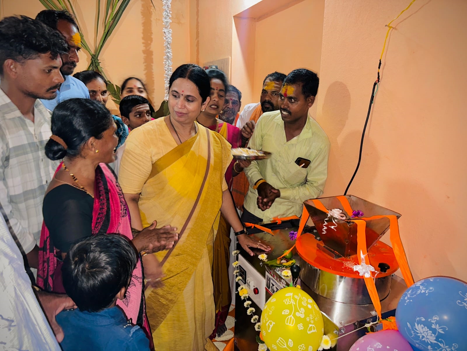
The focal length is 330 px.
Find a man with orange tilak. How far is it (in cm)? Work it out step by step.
Pixel: (287, 154)
Endpoints: (269, 220), (307, 70)
Size in pixels = √((307 − 269)² + (220 − 70)²) = 155 px
True size ≈ 75.9 cm
Depth = focal length × true size / size in pixels = 330 × 75.9 / 155 = 161.6 cm
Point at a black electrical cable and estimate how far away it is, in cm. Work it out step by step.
Pixel: (364, 130)
Endpoints: (345, 194), (380, 60)
Size in pixels = √((380 − 345)² + (194 − 60)²) = 138 px
True size ≈ 57.7 cm
Depth = focal length × true size / size in pixels = 330 × 57.7 / 138 = 138.0 cm
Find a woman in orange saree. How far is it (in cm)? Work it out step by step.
Pixel: (230, 173)
Endpoints: (219, 70), (223, 332)
Size in pixels = √((223 − 219)² + (332 − 70)²) = 262 px
True size ≈ 145.2 cm
Depth = focal length × true size / size in pixels = 330 × 145.2 / 262 = 182.9 cm
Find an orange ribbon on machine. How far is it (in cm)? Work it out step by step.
Pixel: (273, 221)
Endpoints: (246, 226), (299, 217)
Size in pixels = √((299 − 246)² + (226 − 217)²) = 54 px
True size ≈ 24.6 cm
Depth = focal length × true size / size in pixels = 330 × 24.6 / 54 = 150.3 cm
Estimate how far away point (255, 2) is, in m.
2.361
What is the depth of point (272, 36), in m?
2.486
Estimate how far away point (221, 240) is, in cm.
173.7
